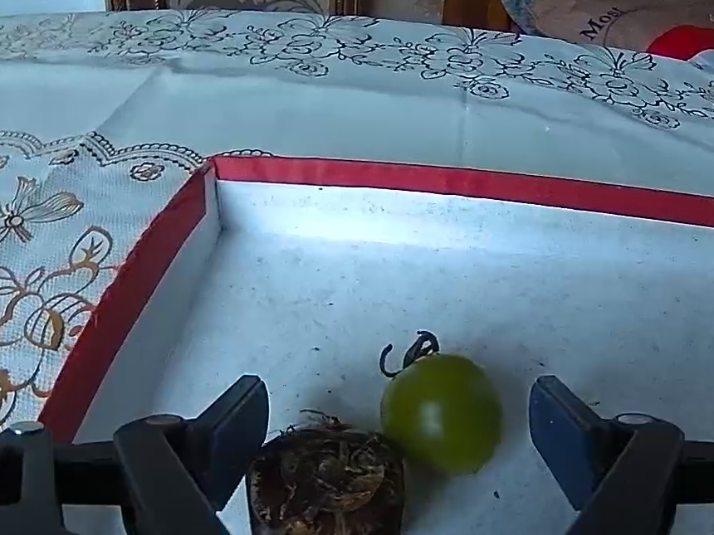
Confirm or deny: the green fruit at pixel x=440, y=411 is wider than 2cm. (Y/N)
Y
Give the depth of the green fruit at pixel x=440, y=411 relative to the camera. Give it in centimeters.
16cm
